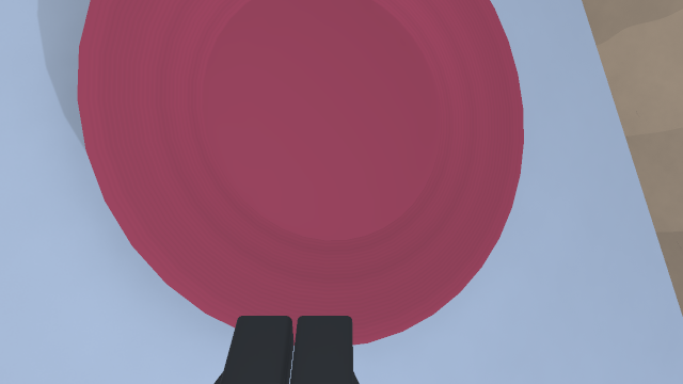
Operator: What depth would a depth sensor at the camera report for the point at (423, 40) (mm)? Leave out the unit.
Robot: 280
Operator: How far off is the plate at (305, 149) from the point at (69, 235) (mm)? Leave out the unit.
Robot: 113
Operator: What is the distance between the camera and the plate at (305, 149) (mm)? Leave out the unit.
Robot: 246
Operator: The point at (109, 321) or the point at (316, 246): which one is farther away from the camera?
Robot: point at (316, 246)
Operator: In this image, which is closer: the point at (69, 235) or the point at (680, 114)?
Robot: point at (69, 235)
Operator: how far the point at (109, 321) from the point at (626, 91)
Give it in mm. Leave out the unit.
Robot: 668
